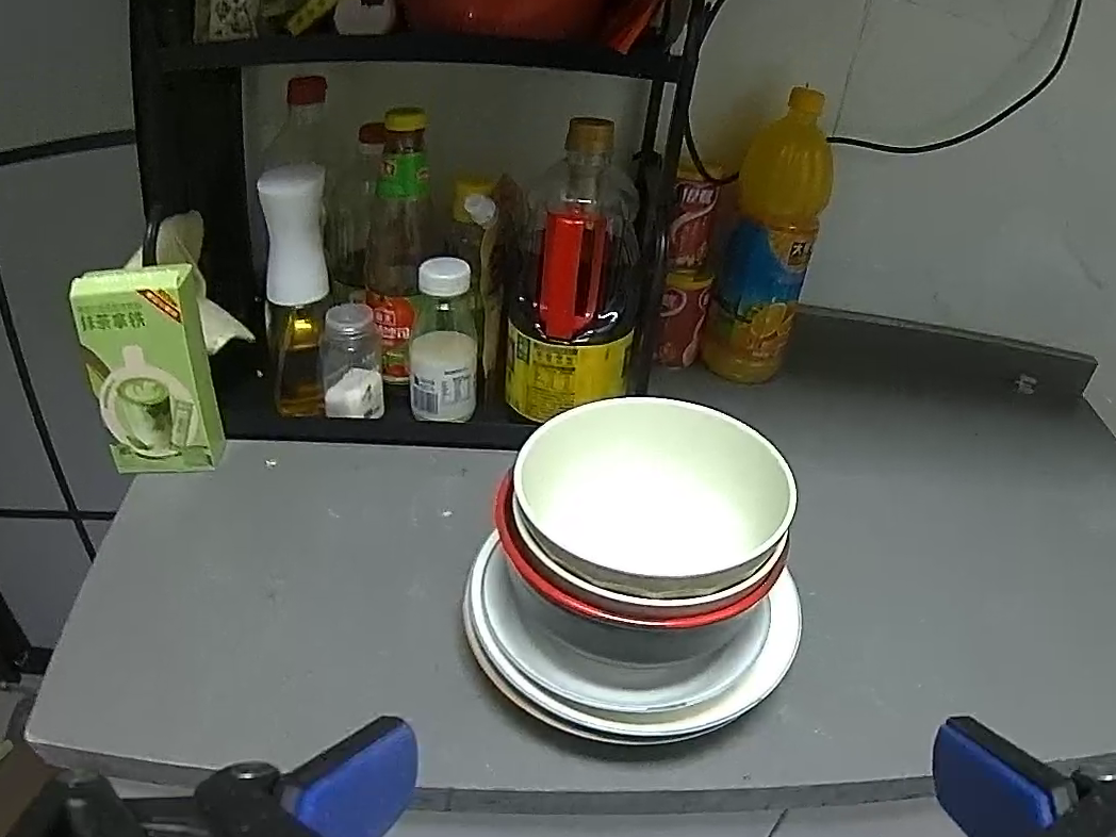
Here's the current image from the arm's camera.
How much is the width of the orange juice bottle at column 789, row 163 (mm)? Around 68 millimetres, I'd say.
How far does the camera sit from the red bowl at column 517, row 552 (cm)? I'd estimate 40.0 centimetres.
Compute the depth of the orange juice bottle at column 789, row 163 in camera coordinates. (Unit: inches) Close to 23.5 inches.
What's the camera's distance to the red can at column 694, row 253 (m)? Maybe 0.666 metres.
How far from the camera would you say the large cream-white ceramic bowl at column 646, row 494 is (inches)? Estimated at 17.9 inches.
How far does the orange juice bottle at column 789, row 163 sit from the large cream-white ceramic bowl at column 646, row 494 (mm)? Close to 331 millimetres.
